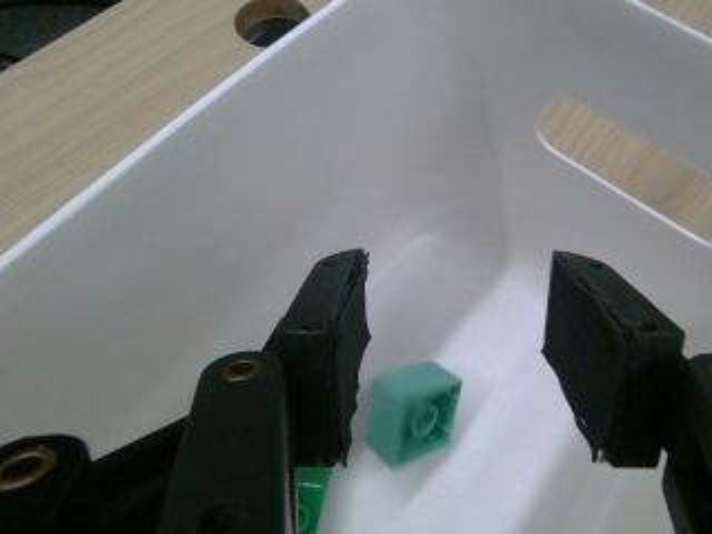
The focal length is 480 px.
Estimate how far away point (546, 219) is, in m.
0.213
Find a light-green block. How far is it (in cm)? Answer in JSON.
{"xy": [414, 412], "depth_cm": 18.4}
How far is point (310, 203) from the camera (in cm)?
16.5
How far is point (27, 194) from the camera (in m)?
0.253
